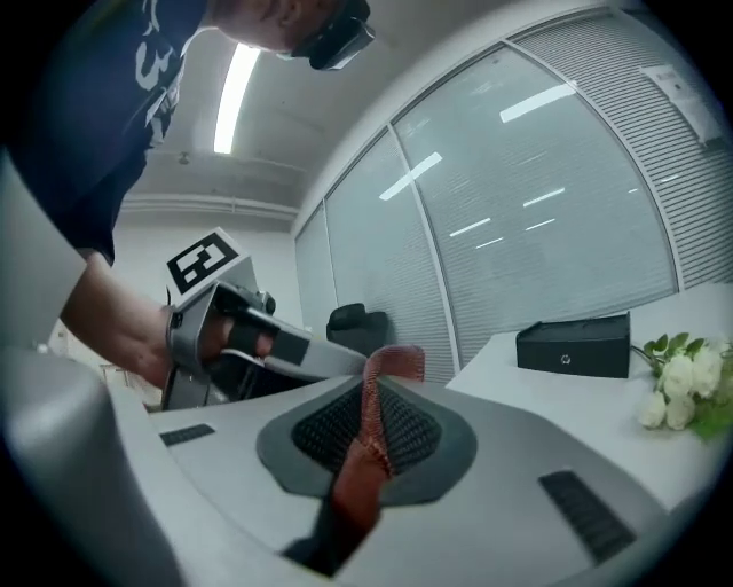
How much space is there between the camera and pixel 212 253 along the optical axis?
10.6 centimetres

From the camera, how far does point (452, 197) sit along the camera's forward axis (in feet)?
2.641

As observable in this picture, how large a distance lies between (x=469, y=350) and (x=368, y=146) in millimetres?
1711

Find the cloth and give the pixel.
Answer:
(370, 447)

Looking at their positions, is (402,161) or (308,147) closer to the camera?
(402,161)

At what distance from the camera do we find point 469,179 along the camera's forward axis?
2.377 ft

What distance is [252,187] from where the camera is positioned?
2.205 meters

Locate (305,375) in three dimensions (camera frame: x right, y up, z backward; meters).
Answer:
(-0.042, -0.055, -0.102)

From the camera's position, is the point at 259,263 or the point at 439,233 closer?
the point at 439,233

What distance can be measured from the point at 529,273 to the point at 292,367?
2.816 ft

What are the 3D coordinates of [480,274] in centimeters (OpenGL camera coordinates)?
(51.8, 7.9, -73.9)

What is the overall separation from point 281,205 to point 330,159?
112.3 cm

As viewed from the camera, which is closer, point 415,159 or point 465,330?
point 465,330

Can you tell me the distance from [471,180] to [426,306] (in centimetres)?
72.1

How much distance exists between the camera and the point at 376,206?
1242mm

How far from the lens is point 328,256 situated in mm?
1807

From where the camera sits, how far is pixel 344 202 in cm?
156.6

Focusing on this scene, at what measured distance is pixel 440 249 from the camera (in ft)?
2.930
